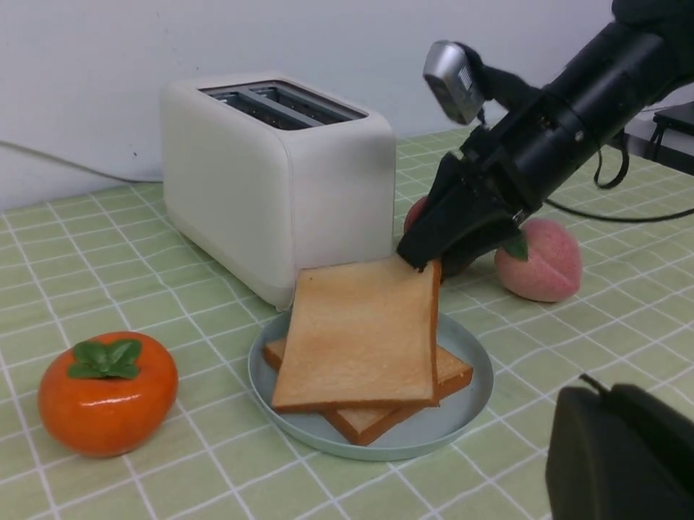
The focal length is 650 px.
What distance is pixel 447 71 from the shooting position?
0.43 metres

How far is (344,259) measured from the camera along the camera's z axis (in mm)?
562

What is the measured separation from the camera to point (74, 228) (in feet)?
2.29

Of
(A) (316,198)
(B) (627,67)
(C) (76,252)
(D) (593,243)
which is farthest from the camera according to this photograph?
(D) (593,243)

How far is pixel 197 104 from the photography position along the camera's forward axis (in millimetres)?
566

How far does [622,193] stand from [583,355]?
426mm

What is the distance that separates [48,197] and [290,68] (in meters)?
0.35

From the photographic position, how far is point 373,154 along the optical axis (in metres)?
0.54

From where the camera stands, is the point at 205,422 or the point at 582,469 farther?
the point at 205,422

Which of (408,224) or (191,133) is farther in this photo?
(408,224)

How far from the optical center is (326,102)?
0.60 metres

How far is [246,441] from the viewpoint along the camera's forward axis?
1.436ft

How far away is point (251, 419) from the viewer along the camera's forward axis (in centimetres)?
45.7

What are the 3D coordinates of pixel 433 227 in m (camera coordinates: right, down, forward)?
(0.060, -0.022, 0.453)

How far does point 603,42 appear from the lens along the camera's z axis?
1.388 feet

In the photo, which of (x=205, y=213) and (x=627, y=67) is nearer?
(x=627, y=67)

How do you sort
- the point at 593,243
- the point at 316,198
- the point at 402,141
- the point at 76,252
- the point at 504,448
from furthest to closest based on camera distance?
the point at 402,141, the point at 593,243, the point at 76,252, the point at 316,198, the point at 504,448

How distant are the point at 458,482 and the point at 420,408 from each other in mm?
66

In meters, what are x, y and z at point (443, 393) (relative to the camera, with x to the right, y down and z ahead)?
(0.071, 0.099, 0.482)

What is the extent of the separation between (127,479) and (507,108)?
0.35 m

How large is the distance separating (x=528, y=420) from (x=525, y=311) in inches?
6.00

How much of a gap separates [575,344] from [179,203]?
0.39 metres

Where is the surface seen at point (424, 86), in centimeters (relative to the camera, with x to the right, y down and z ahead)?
(12.3, -27.4, 103.5)
